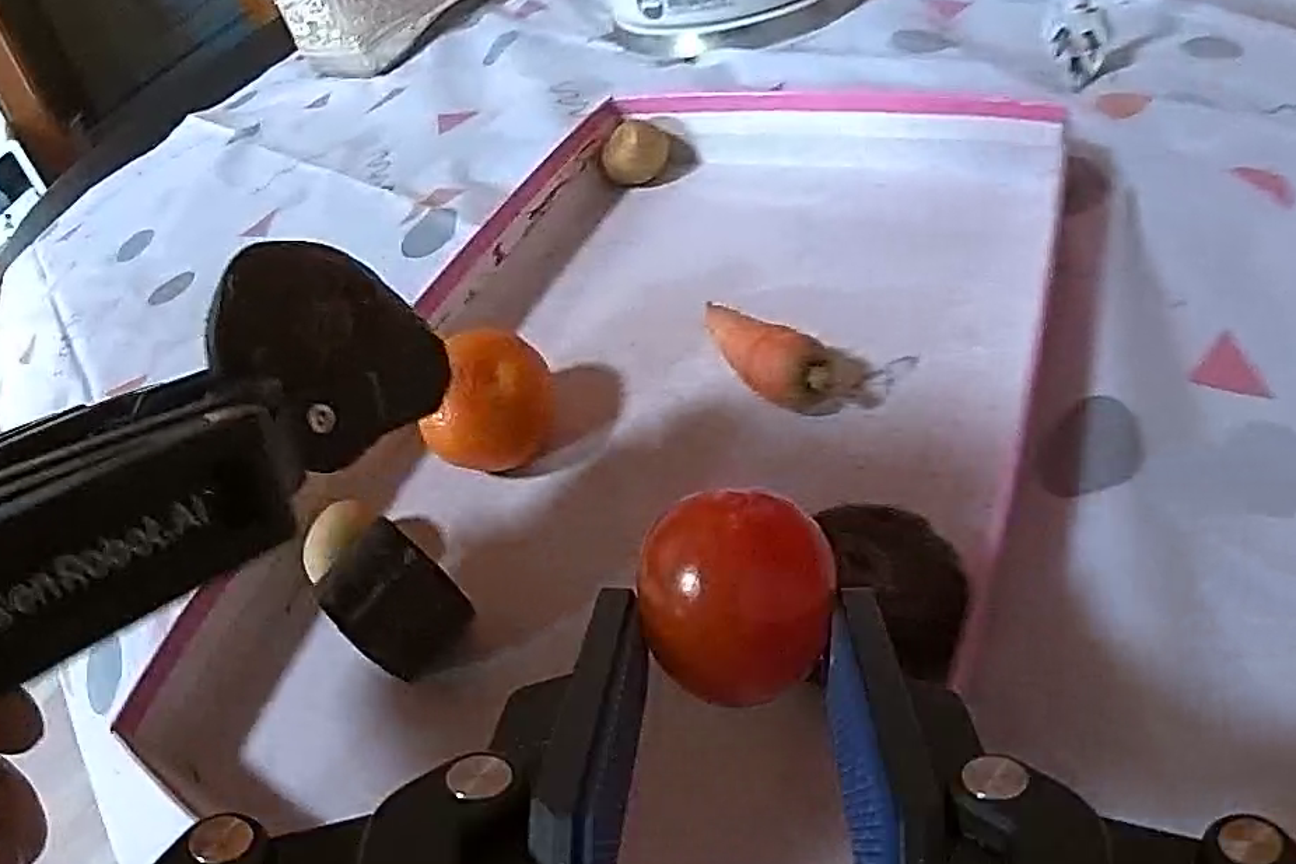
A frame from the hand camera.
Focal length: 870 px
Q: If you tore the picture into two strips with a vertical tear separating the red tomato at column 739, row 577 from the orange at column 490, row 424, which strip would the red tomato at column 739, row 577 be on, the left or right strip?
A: Right
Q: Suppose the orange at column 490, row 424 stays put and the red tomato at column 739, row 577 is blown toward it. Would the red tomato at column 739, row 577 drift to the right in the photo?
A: No
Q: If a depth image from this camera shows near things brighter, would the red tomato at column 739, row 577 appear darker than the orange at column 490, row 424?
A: No
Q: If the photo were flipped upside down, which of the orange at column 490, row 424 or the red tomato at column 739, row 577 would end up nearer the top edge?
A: The red tomato
